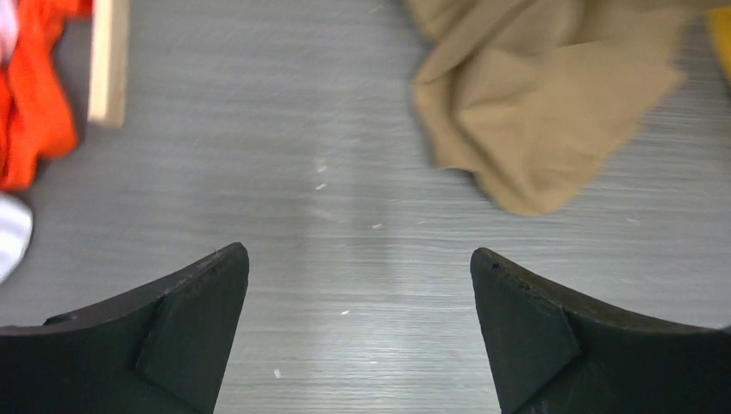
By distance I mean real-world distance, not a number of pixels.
**how far apart the spot at (393, 133) and the spot at (243, 177)
Tell me briefly.**
Looks like 12.6cm.

**What's the depth of the spot at (590, 51) in this frame? Tell me briefly.**
31.5cm from the camera.

**How far back from the lens is the spot at (243, 177)? Tell me briefly.**
Around 29.5cm.

**Compute the depth of the spot at (476, 165) in camera coordinates. Tell me briefly.**
About 29.7cm.

**How long would a straight line from the spot at (590, 51) to the spot at (285, 303) be? Tell me briefly.**
About 32.9cm apart.

**Say the depth of the spot at (393, 133). Tell me briefly.**
Estimated at 30.8cm.

**Need depth of the spot at (415, 74) from the camera. Tell me briefly.**
Somewhere near 31.4cm.

